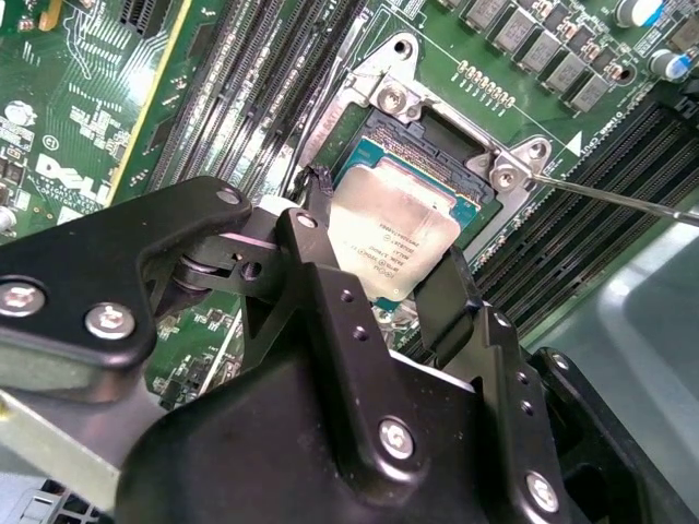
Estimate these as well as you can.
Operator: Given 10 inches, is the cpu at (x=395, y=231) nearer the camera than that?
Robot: yes
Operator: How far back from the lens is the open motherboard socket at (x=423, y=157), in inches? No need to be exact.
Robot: 6 inches, roughly.
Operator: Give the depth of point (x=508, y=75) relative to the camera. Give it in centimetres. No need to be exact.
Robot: Maybe 13 centimetres.
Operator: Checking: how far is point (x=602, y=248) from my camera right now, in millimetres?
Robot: 163 millimetres, roughly.
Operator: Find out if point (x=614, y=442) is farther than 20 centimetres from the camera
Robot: no
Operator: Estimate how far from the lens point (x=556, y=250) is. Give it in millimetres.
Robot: I'd say 164 millimetres.
